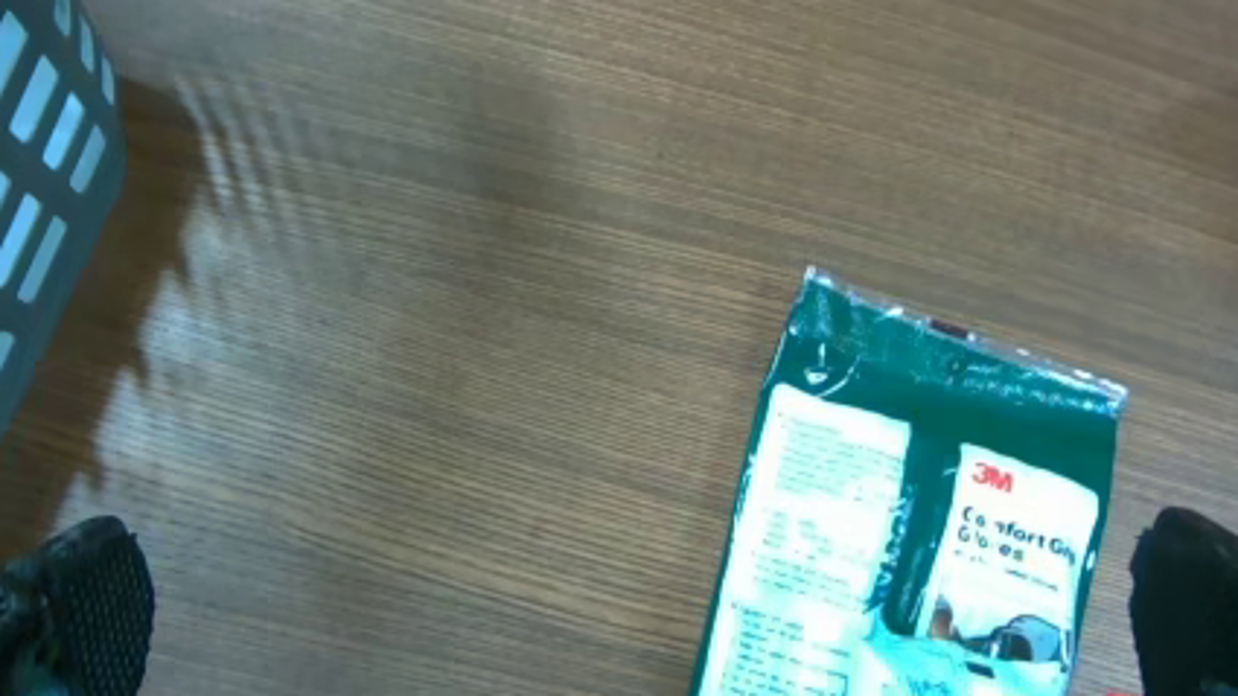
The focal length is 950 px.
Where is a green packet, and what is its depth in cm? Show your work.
Location: (927, 455)
Endpoints: (736, 509), (1085, 592)
Size in pixels = sqrt((1085 - 736)^2 + (592 - 509)^2) = 359 px
True size: about 13.1 cm
Depth = focal length * true size / size in pixels = 950 * 13.1 / 359 = 34.7 cm
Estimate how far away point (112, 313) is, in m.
0.330
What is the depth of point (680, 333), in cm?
35.6
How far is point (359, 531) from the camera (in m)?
0.321
